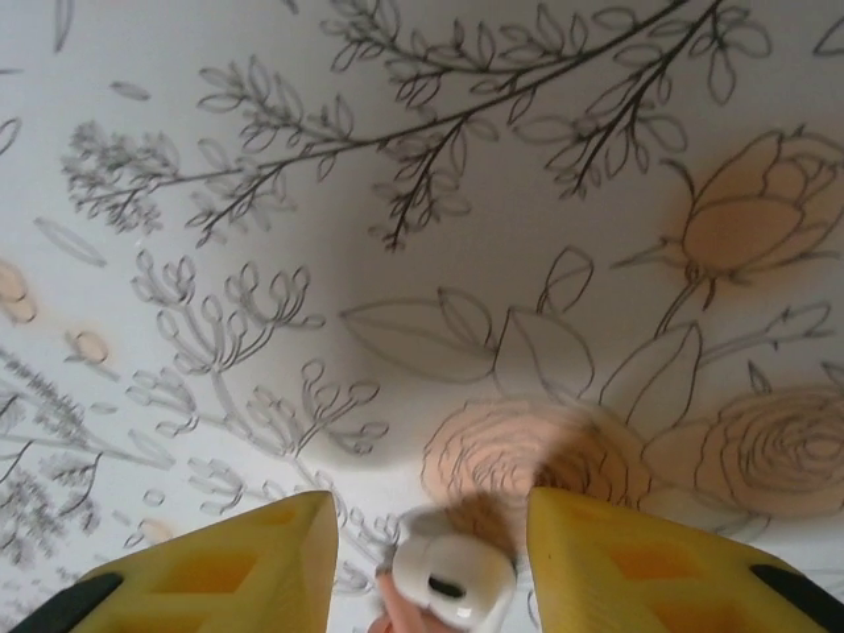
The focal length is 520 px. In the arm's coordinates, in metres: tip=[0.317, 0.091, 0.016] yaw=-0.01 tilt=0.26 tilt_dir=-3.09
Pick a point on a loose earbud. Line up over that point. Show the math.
Loose earbud: at (455, 574)
Going straight down, the gripper lands at: (439, 490)
Gap right in the picture ~ 0.004 m
Gap up in the picture ~ -0.013 m
Picture right, in the arm's axes = (cos(yaw), sin(yaw)) = (cos(-0.01), sin(-0.01)) = (1.000, -0.010)
Picture up, in the arm's axes = (-sin(yaw), cos(yaw)) = (0.010, 1.000)
Move = gap right * picture right + gap up * picture up = 0.004 * (1.000, -0.010) + (-0.013) * (0.010, 1.000) = (0.004, -0.013) m
Target = tip + move = (0.317, 0.091) + (0.004, -0.013) = (0.321, 0.078) m
Length of the move = sqrt(0.004**2 + (-0.013)**2) = 0.014 m
Lined up before the move (within 0.02 m)? 0.014 < 0.02, so yes
